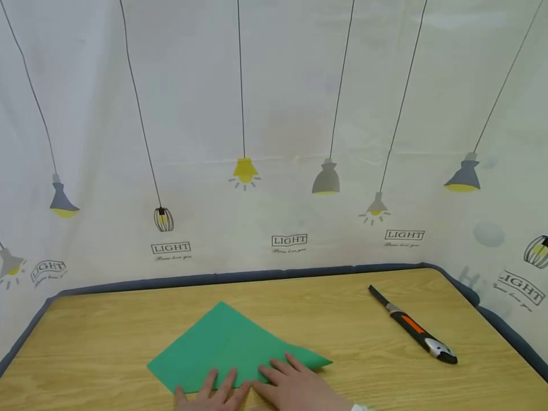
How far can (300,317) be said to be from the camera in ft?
2.097

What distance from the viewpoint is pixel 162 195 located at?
23.88 inches

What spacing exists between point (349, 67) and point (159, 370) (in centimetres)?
72.0

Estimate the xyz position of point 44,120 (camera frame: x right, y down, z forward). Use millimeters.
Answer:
(-419, -173, 489)

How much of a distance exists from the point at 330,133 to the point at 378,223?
29.1 centimetres

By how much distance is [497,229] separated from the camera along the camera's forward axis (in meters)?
0.645

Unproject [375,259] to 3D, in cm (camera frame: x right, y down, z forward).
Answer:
(26.9, 16.0, 78.8)

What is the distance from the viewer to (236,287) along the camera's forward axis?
722mm

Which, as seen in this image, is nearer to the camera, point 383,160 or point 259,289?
point 383,160

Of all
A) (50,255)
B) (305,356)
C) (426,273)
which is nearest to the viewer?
(305,356)

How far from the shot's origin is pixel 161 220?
2.089 feet

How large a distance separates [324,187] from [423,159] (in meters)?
0.216

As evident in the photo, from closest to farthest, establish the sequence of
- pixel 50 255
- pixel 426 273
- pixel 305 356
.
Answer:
pixel 305 356 < pixel 50 255 < pixel 426 273

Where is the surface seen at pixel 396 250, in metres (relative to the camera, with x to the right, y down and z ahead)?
(0.317, 0.131, 0.776)

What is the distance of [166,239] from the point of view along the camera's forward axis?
0.666 meters

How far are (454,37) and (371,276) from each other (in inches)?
23.45

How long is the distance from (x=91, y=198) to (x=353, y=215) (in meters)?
0.591

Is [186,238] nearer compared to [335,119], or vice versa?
[335,119]

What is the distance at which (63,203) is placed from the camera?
556 mm

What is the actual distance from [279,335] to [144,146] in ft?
1.673

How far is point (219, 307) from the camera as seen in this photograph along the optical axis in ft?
2.167

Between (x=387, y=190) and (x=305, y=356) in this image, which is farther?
(x=387, y=190)

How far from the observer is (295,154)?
2.015 ft
